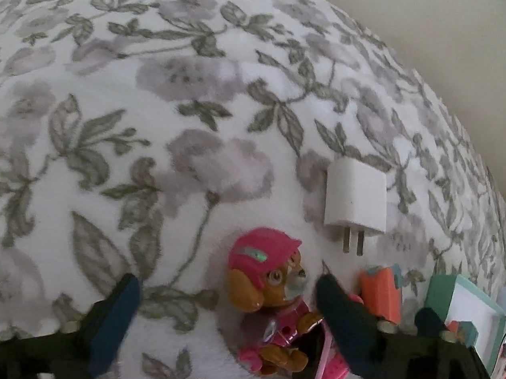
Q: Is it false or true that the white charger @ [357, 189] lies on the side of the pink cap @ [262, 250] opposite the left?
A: true
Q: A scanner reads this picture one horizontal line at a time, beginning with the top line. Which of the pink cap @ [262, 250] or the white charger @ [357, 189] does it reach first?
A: the white charger
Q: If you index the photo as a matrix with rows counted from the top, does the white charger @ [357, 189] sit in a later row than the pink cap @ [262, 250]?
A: no
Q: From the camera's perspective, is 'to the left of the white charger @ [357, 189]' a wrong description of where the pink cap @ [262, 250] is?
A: no
